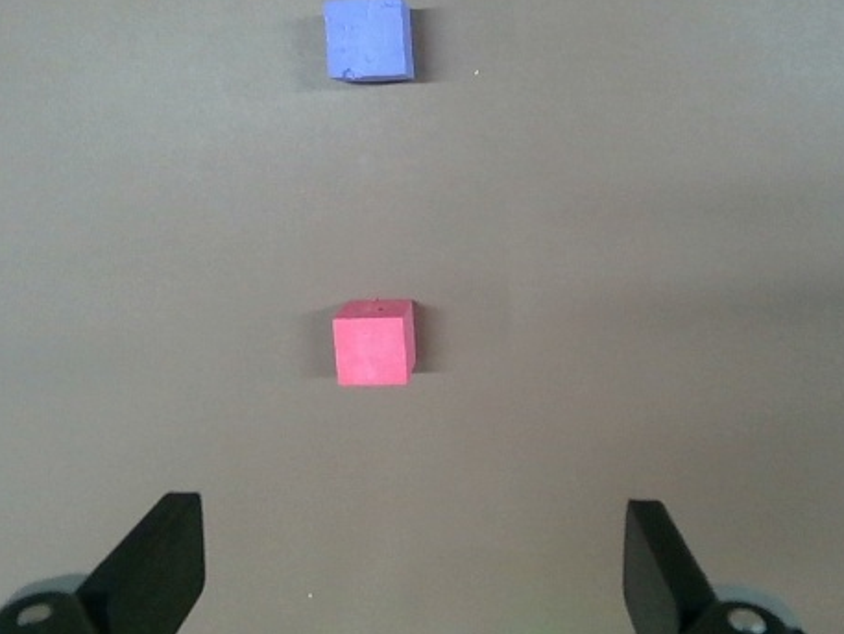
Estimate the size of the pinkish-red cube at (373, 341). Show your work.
Real size: about 7.3 cm
Edge pixels: (373, 300), (373, 385)
Apparent size = 385 - 300 = 85 px
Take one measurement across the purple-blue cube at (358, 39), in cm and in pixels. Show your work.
Real size: about 6.4 cm
Edge pixels: (327, 41), (410, 37)
Apparent size = sqrt((410 - 327)^2 + (41 - 37)^2) = 83 px
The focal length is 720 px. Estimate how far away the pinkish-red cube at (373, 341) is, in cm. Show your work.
Depth = focal length * real size / apparent size = 720 * 7.3 / 85 = 61.8 cm
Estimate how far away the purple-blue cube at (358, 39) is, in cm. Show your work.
Depth = focal length * real size / apparent size = 720 * 6.4 / 83 = 55.5 cm
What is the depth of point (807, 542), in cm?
67.3
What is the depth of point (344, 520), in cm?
69.3
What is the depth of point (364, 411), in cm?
67.0
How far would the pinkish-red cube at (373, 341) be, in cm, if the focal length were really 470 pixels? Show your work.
Depth = focal length * real size / apparent size = 470 * 7.3 / 85 = 40.4 cm
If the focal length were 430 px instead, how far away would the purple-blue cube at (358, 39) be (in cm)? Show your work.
Depth = focal length * real size / apparent size = 430 * 6.4 / 83 = 33.2 cm
